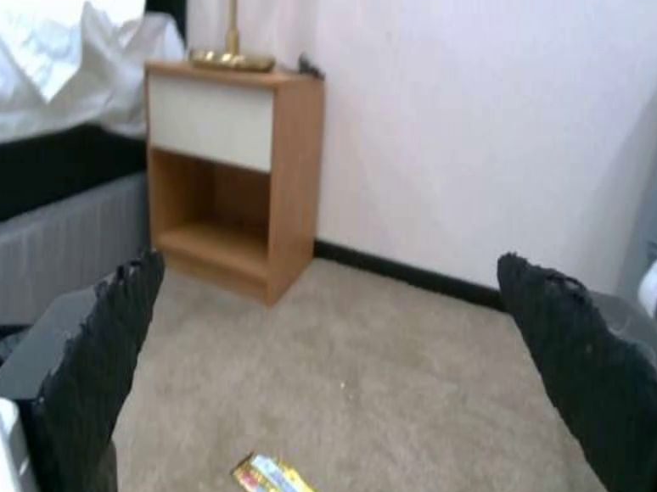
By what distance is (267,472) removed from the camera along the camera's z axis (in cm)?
67.7

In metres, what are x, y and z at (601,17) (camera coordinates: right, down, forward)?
(0.629, -0.397, 1.015)

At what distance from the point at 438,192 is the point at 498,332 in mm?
335

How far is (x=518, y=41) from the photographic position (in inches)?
42.58

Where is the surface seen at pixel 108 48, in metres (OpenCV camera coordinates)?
(-0.494, -0.332, 0.900)

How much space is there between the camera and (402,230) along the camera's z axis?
127.7 cm

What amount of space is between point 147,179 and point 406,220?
2.579ft

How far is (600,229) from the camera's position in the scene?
1104 mm

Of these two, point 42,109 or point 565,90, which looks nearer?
point 42,109

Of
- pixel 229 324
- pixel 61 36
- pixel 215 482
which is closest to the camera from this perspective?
pixel 215 482

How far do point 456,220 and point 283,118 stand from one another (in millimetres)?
547

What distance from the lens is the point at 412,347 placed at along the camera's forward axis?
1036 millimetres

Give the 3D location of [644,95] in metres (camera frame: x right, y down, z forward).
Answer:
(0.730, -0.261, 1.018)

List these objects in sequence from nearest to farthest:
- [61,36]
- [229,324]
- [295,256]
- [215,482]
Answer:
[215,482]
[61,36]
[229,324]
[295,256]

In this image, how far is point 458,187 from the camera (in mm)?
1199

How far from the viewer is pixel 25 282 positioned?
86.4 cm

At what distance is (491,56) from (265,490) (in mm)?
960

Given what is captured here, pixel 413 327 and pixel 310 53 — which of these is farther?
pixel 310 53

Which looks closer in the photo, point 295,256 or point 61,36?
point 61,36

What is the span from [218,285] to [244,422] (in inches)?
17.60

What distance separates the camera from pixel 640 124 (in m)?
1.032

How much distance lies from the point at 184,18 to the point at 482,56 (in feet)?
3.051

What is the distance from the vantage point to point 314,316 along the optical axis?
1.087 metres
